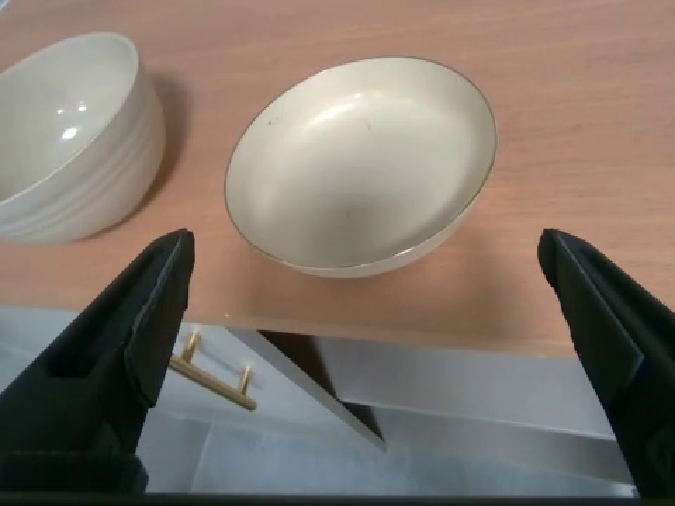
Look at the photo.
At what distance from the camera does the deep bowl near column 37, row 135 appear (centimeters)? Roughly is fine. Approximately 34 centimeters
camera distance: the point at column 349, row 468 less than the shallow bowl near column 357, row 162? No
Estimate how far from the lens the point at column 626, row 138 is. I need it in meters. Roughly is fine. Approximately 0.25 meters
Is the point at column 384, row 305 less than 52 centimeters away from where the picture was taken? Yes
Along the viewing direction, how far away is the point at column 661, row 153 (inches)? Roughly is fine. Approximately 9 inches
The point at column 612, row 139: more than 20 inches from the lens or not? No
